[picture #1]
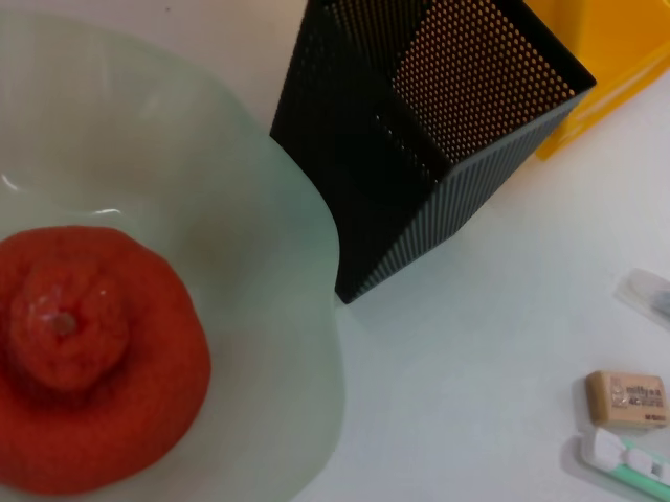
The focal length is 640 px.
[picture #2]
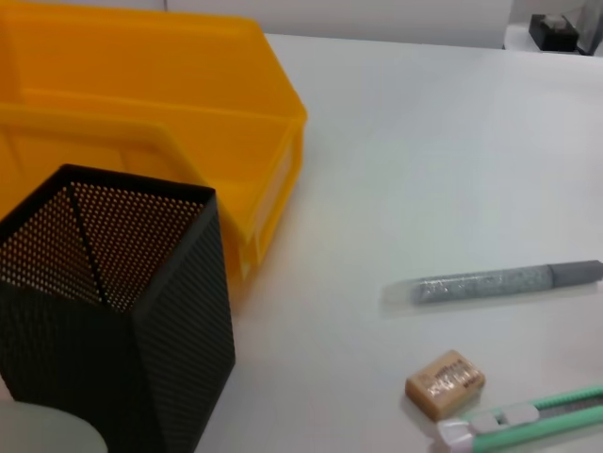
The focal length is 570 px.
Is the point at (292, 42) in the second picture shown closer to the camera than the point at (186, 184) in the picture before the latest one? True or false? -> False
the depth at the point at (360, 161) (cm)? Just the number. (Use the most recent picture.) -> 45.1
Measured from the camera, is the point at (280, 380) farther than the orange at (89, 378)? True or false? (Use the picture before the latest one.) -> True
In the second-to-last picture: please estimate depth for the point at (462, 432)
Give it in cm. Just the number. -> 26.6
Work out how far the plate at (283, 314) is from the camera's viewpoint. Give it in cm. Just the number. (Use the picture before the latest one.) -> 22.5
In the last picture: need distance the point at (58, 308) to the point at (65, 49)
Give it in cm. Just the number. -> 25.8
